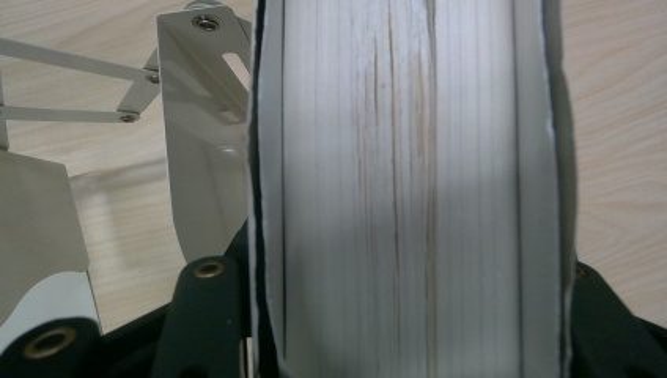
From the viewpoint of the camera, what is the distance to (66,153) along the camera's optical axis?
25.8 centimetres

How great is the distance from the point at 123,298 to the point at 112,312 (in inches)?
0.50

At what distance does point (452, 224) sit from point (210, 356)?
0.046m

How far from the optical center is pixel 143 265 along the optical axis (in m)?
0.251

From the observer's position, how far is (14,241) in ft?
0.601

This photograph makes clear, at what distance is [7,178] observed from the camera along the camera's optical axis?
0.619 feet

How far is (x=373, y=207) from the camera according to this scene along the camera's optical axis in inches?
2.49

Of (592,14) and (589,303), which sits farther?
(592,14)

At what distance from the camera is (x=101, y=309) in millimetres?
248

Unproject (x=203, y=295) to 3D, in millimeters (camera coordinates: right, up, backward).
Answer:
(-25, -21, -66)

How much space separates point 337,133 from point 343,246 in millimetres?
21

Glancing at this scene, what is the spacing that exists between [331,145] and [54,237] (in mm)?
229

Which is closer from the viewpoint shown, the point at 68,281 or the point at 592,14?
the point at 68,281

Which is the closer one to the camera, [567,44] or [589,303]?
[589,303]

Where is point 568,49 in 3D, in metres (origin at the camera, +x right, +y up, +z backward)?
(0.188, 0.112, -0.271)

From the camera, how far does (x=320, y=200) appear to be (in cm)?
6.4

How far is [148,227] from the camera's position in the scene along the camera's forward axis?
0.834 feet

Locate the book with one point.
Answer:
(408,189)
